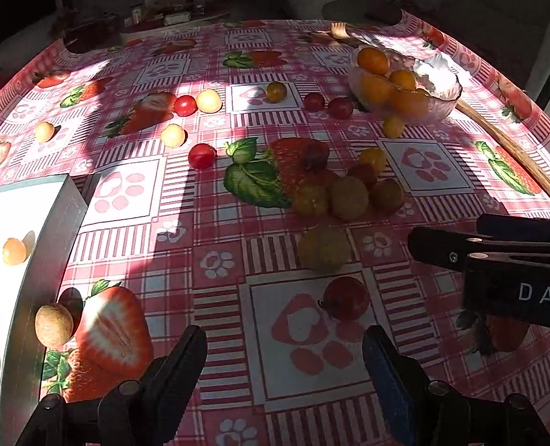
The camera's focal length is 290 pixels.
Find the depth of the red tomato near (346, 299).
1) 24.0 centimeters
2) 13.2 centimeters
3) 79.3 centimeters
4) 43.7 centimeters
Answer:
2
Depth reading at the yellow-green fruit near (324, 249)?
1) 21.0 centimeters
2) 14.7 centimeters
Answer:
2
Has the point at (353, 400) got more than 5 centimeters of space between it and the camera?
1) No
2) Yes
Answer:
2
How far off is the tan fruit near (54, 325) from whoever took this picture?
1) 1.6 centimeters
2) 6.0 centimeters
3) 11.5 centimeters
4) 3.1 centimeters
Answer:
3
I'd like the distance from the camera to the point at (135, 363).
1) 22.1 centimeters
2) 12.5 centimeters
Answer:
2
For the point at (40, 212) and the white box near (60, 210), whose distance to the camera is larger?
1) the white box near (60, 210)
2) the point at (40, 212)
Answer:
2
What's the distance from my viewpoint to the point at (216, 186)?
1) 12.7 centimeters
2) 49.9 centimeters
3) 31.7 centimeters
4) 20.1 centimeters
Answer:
4
